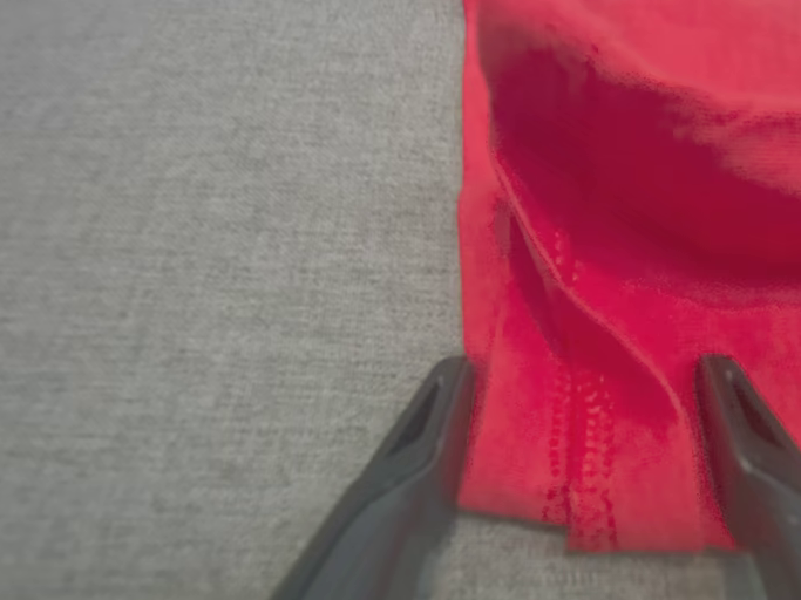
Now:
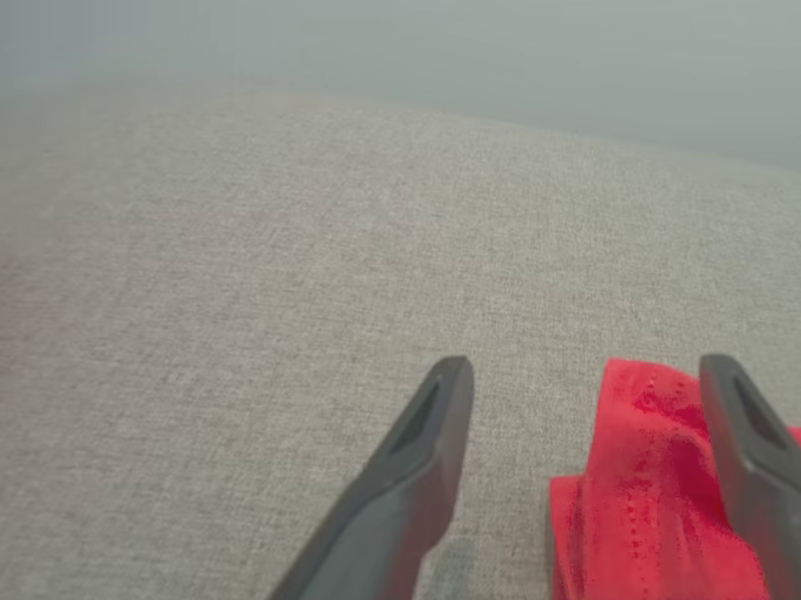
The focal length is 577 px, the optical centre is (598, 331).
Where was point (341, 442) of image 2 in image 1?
[253, 169]
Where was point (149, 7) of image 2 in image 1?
out of view
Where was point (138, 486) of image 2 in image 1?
out of view
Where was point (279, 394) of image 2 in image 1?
[163, 118]
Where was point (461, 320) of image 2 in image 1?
[407, 24]
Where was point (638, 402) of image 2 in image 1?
moved
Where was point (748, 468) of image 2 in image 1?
on the gripper
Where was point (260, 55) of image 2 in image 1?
out of view
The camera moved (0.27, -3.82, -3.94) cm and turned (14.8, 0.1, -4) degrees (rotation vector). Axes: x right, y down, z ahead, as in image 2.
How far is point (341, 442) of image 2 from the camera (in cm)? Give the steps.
Same point in image 1: (253, 169)
Lens distortion: small
With the camera's turn undone = (253, 169) rotated by (-14.8, -0.1, 4) degrees = (273, 299)
Shift in y = 299 - 442 = -143 px
Pixels from centre = 299 - 331 = -32 px
Depth = (focal length * move down - pixels from centre * move ahead) / shift = (577 * (-3.82) - (-32) * (-3.94)) / (-143) = (-2204.14 - 126.08) / (-143) = -2330.22 / (-143) = 16.3 cm
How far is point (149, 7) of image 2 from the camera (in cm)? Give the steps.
Same point in image 1: out of view, so can't triangulate
Depth by eye ≈ 54.1 cm
